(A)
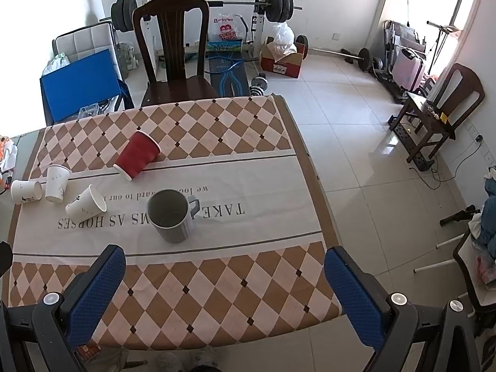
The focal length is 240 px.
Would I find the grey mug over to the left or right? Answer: left
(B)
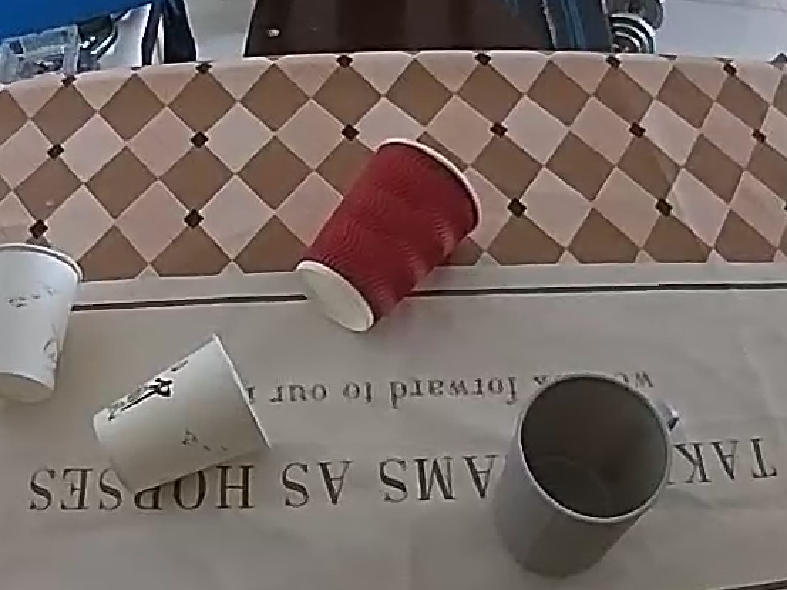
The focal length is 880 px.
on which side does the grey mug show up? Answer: right
